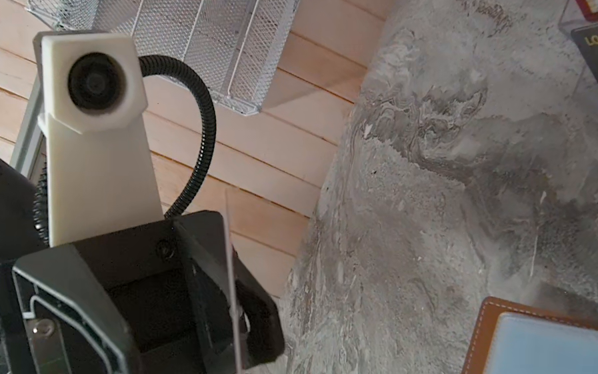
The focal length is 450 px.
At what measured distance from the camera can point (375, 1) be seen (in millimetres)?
735

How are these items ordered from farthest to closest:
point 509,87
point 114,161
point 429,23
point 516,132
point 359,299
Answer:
point 429,23 > point 359,299 > point 509,87 > point 516,132 > point 114,161

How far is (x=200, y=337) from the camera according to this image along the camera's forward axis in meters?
0.17

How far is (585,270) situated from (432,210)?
0.485ft

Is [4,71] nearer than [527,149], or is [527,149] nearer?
[527,149]

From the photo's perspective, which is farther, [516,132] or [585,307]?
[516,132]

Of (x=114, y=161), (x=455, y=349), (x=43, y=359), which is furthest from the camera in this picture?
(x=455, y=349)

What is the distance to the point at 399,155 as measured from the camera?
0.47 metres

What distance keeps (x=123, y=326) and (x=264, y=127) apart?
623mm

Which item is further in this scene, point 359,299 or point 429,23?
point 429,23

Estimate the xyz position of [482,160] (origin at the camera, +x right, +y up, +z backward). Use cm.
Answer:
(12.6, 1.6, -33.3)

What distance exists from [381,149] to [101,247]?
389mm

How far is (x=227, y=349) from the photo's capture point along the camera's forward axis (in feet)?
0.52

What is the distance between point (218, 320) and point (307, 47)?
0.61m

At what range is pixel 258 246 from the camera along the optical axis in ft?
2.40

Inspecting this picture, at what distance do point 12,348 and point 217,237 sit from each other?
0.09m

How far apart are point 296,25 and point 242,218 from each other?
296 millimetres

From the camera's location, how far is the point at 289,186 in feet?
2.41

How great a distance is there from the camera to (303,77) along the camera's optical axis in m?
0.72

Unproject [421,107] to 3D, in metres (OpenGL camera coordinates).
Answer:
(0.115, 0.070, -0.459)

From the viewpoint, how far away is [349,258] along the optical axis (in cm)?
48.5

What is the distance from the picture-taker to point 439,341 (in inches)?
11.78

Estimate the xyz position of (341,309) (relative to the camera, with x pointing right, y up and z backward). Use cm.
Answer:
(4.0, -11.8, -45.5)
